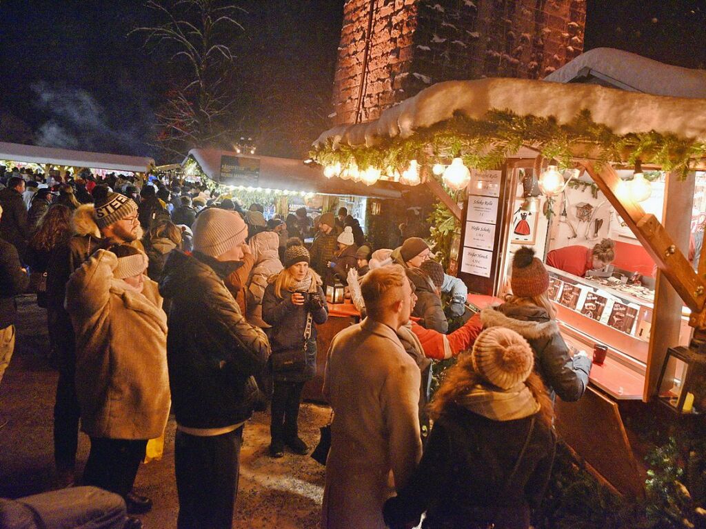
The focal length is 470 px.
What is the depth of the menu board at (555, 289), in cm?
661.3
